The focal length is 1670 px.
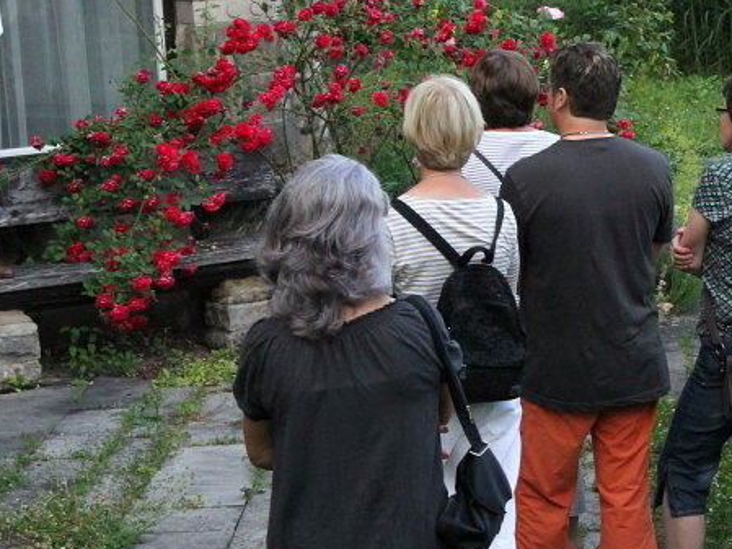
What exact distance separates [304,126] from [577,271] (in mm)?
4453

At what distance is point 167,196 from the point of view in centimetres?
824

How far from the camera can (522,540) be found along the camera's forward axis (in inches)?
195

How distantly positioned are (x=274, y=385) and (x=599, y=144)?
1.61 metres

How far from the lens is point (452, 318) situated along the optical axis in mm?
4387

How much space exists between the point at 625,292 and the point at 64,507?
2.63 meters

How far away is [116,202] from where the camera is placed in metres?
8.30

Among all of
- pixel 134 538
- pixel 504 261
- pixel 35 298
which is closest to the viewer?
pixel 504 261

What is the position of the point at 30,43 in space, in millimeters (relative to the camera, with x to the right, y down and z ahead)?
(-1747, -1210, 8848)

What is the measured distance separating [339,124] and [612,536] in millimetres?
4237

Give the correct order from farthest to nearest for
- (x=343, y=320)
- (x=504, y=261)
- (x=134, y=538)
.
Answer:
(x=134, y=538), (x=504, y=261), (x=343, y=320)

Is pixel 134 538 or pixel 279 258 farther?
pixel 134 538

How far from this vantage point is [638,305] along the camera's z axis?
15.5 ft

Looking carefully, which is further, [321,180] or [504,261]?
[504,261]

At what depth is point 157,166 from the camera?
8131 millimetres

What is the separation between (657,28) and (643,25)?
610 mm

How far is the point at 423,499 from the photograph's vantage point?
11.5 feet

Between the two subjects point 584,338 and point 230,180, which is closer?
point 584,338

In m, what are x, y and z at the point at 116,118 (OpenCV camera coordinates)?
(-1.22, -0.77, 8.33)

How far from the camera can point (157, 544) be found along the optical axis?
6.15 meters

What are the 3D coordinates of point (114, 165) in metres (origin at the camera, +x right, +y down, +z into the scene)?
(-1.22, -0.53, 8.26)

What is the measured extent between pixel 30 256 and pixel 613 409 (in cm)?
456

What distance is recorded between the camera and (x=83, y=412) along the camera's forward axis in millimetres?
7758
